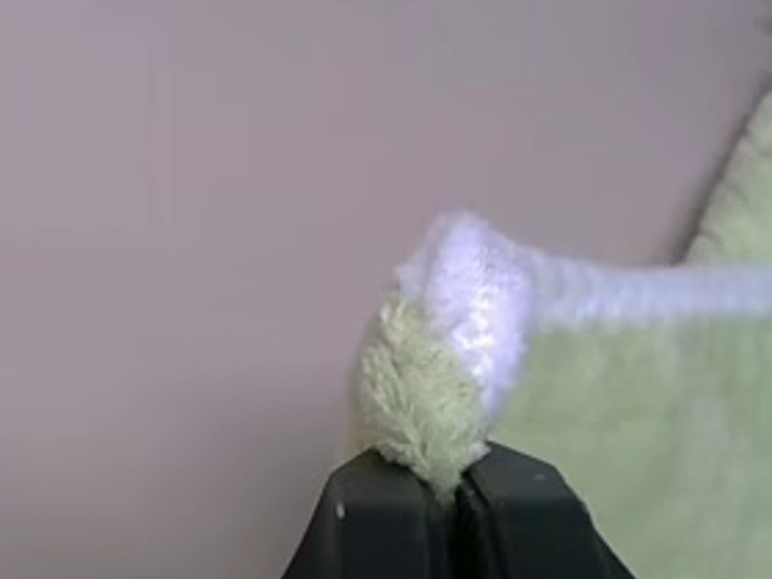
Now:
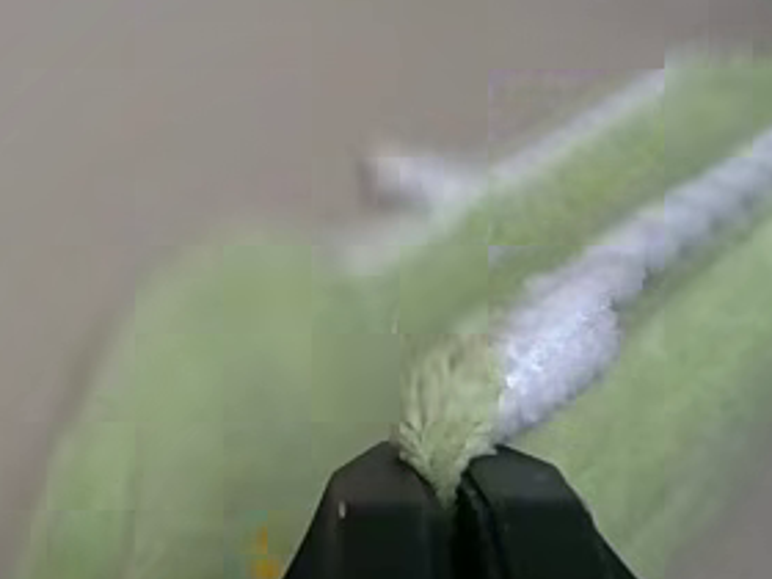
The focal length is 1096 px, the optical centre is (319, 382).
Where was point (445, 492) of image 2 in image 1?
on the gripper
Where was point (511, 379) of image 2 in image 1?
moved
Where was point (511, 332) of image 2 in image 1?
moved
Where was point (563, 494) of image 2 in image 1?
on the gripper
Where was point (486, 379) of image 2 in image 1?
moved
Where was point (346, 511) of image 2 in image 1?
on the gripper
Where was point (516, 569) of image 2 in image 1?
on the gripper
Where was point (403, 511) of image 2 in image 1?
on the gripper
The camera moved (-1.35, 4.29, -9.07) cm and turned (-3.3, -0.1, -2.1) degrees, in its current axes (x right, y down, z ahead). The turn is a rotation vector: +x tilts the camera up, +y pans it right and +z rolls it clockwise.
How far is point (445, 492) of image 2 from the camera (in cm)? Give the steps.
In image 1: it moves with the camera, so can't triangulate
Depth: about 8.4 cm
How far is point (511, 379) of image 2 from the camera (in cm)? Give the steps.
In image 1: it moved, so can't triangulate
Depth: about 9.5 cm
